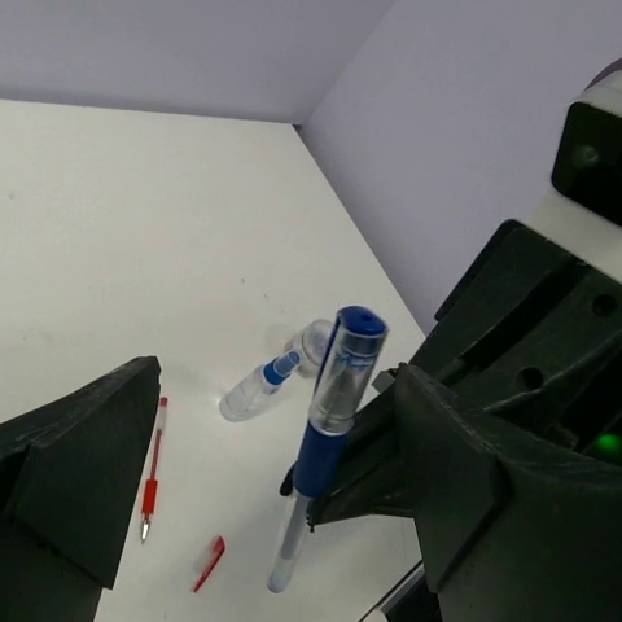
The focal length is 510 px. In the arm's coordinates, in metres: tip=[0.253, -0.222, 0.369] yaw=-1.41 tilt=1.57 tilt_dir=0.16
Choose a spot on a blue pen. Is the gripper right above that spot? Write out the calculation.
Blue pen: pixel (327, 434)
Going straight down, the gripper lands at: (30, 587)
Error right in the image ≈ 0.008 m
Error up in the image ≈ -0.025 m (measured parallel to the ground, though from here the point appears above the landing spot)
Image right, in the arm's axes = (cos(yaw), sin(yaw)) = (cos(-1.41), sin(-1.41)) = (0.160, -0.987)
Image up, in the arm's axes = (-sin(yaw), cos(yaw)) = (0.987, 0.160)
Move = error right × image right + error up × image up = 0.008 × (0.160, -0.987) + (-0.025) × (0.987, 0.160) = (-0.023, -0.012) m
New position = tip + move = (0.253, -0.222) + (-0.023, -0.012) = (0.230, -0.234) m
Distance to move = √((-0.023)² + (-0.012)²) = 0.026 m
Lined up (within 0.02 m)? 0.026 ≥ 0.02, so no
